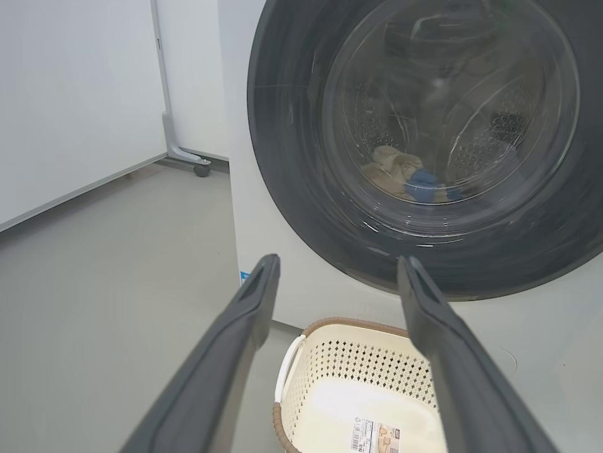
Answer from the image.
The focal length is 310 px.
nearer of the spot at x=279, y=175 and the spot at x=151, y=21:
the spot at x=279, y=175
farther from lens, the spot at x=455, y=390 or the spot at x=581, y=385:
the spot at x=581, y=385
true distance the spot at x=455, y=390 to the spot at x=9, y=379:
806 millimeters
